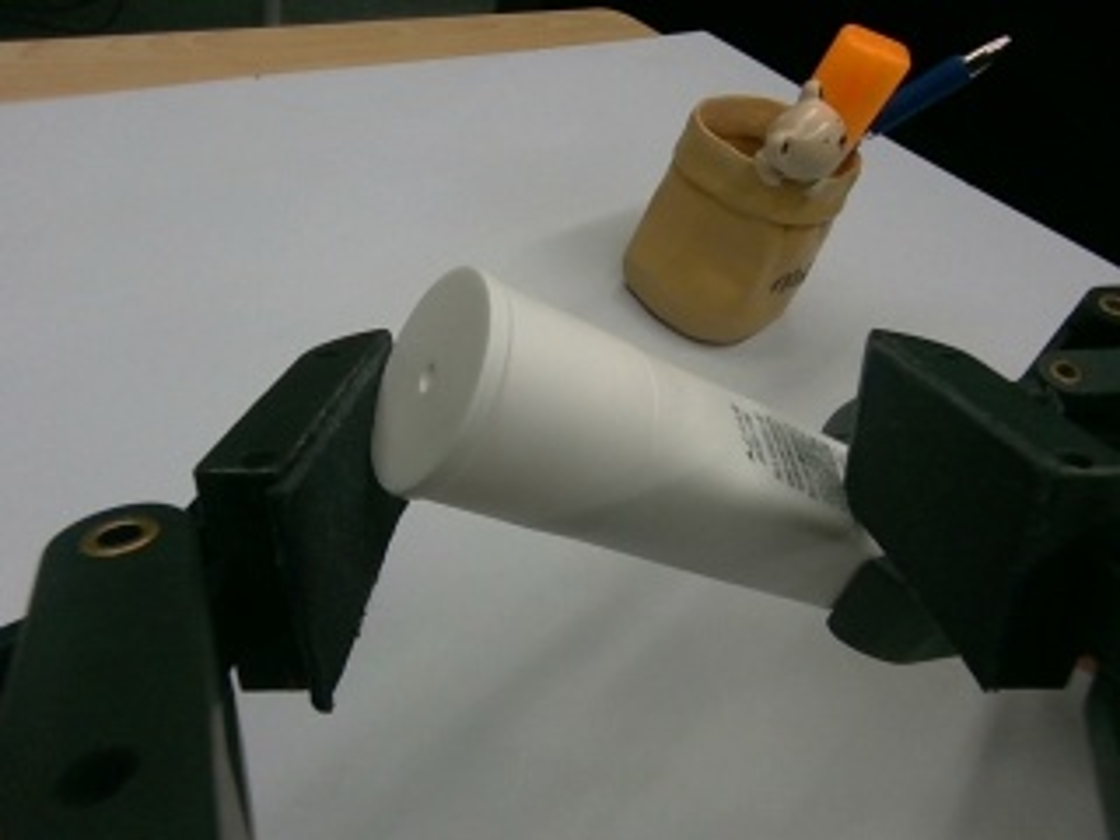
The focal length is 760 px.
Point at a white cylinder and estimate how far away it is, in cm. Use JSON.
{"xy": [544, 428], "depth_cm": 7.1}
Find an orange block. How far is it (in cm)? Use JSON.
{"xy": [859, 75], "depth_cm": 26.1}
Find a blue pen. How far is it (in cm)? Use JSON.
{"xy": [946, 78], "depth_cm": 28.7}
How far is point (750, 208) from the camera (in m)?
0.283
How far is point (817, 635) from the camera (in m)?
0.233
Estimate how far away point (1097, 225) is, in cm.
78.9
